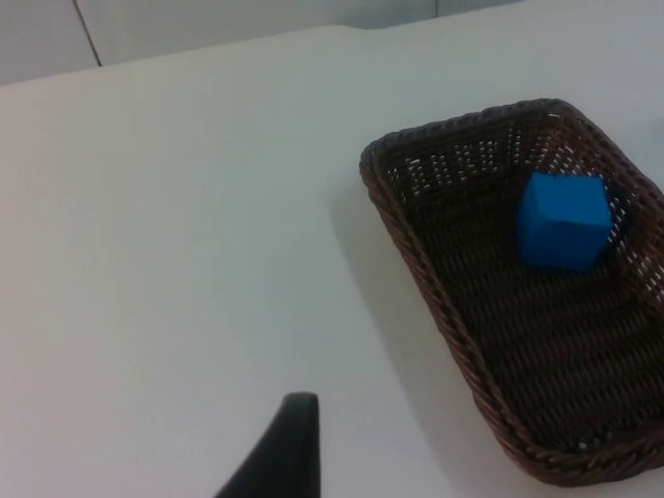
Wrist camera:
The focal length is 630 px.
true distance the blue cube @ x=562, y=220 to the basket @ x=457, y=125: 5 inches
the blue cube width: 3 inches
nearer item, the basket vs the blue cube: The blue cube
